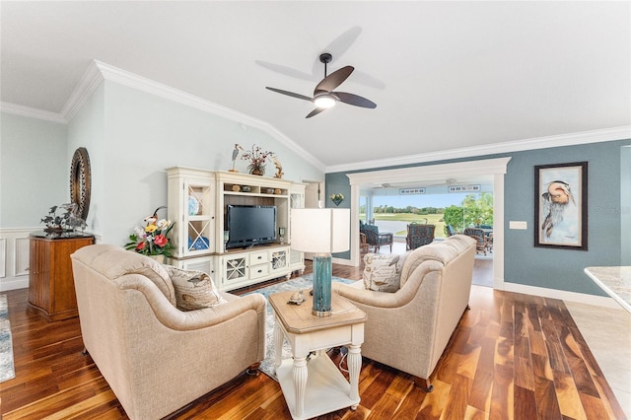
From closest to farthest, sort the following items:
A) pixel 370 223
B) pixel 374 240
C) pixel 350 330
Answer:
pixel 350 330, pixel 374 240, pixel 370 223

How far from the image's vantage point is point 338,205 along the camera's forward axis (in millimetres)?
6328

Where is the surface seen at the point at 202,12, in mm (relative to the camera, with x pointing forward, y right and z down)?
(2254, -977, -1710)

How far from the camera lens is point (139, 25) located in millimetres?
2414

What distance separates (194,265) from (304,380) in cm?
264

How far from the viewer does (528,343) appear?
255 cm

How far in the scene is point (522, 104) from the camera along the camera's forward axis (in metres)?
3.33

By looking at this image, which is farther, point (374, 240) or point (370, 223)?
point (370, 223)

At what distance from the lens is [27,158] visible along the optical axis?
398cm

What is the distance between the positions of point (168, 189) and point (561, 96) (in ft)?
16.8

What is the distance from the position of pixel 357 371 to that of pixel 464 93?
337 cm

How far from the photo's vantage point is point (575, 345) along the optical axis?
2527mm

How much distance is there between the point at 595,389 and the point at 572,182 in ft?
10.4

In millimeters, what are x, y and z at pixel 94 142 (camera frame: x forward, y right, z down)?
(3307, -2809, -857)

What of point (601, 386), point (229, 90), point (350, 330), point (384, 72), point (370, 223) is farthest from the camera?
point (370, 223)

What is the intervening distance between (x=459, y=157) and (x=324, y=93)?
350 cm

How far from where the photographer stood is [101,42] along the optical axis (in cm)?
263

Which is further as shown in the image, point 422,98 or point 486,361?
point 422,98

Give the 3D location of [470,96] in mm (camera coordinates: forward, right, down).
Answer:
(3309, 1972, -1446)

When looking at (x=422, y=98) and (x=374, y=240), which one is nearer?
(x=422, y=98)

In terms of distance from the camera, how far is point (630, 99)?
2.96 metres

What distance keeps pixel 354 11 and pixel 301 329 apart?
7.99ft

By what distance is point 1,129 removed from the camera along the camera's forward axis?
3.79m
